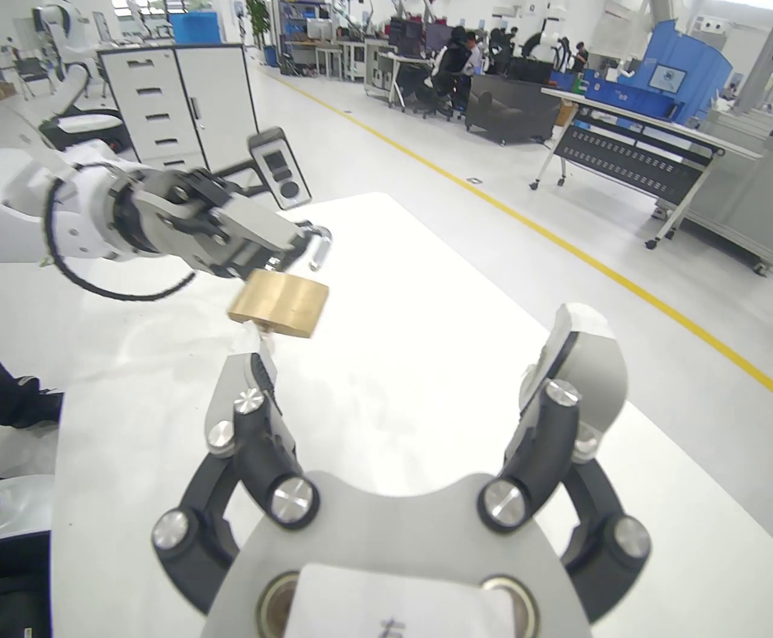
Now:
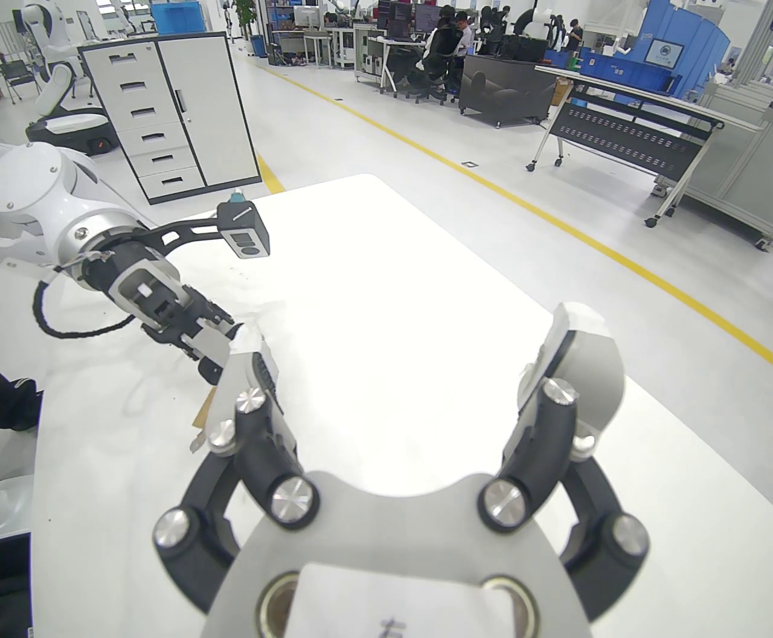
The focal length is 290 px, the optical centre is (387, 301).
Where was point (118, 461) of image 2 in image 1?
[141, 468]
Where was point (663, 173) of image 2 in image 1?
[664, 197]
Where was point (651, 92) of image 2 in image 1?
[654, 117]
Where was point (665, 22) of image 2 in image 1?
[669, 47]
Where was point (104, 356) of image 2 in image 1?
[126, 362]
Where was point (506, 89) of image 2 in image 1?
[512, 109]
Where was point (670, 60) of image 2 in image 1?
[673, 86]
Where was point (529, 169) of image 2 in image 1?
[532, 187]
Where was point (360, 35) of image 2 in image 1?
[371, 50]
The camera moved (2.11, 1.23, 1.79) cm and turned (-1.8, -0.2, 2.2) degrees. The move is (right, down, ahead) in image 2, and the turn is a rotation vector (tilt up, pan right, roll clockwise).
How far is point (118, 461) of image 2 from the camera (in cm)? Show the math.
Same point in image 1: (141, 468)
Lens distortion: too large to triangulate
Depth by eye ≈ 24.8 cm
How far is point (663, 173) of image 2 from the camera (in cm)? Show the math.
Same point in image 1: (664, 197)
Lens distortion: too large to triangulate
Depth by eye ≈ 183.3 cm
